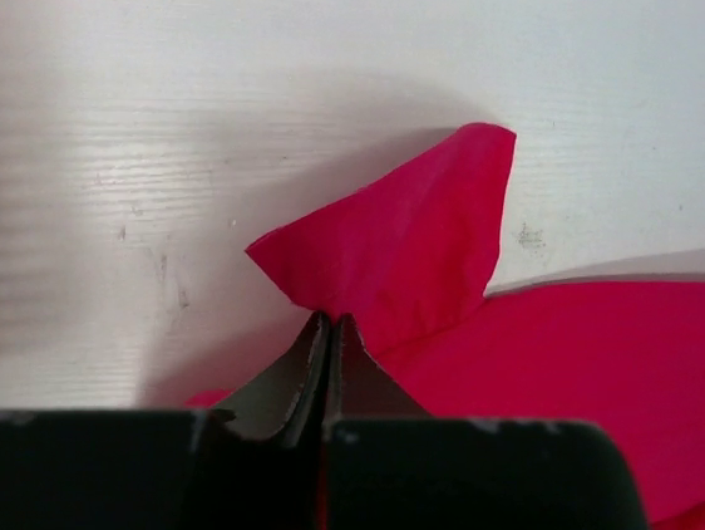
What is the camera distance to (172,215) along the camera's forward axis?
239 millimetres

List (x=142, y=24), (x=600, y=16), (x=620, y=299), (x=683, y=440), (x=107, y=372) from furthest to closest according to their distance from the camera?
(x=683, y=440) → (x=620, y=299) → (x=600, y=16) → (x=107, y=372) → (x=142, y=24)

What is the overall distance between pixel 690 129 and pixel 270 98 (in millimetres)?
254

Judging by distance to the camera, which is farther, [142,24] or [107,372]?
[107,372]

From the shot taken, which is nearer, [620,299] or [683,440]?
[620,299]

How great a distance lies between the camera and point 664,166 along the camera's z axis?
0.299 meters

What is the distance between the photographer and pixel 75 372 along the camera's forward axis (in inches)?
9.52

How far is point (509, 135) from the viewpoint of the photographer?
0.854ft

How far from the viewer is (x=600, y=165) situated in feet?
0.945

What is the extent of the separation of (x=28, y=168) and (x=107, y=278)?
59 mm

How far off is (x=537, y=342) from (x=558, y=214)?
0.077 meters

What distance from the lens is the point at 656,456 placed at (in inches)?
13.23

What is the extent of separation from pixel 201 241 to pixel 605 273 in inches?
9.40

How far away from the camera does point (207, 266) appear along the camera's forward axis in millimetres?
247

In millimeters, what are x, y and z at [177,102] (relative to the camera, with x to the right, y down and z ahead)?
(-82, -76, 230)

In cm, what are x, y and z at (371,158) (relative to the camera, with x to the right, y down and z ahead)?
(1.0, -5.5, 25.6)

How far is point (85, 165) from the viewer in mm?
226

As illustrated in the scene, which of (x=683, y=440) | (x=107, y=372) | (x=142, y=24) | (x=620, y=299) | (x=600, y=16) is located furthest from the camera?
(x=683, y=440)

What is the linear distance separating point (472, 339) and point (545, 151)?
0.115 metres

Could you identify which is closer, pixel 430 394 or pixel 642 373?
pixel 430 394

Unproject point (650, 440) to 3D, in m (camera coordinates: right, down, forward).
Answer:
(0.203, 0.119, 0.331)

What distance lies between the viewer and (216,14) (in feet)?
0.745

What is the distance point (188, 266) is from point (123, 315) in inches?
1.57
